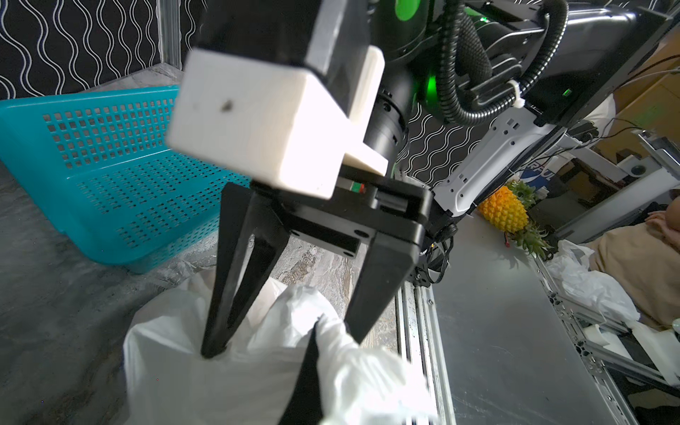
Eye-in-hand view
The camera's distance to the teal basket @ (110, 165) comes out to 15.4 in.
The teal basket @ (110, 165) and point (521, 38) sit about 21.9 in from each other.
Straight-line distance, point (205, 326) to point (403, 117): 6.6 in.
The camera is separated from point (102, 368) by 9.7 in.
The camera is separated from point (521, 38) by 7.0 in.
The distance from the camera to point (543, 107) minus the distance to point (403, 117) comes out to 6.8 in.
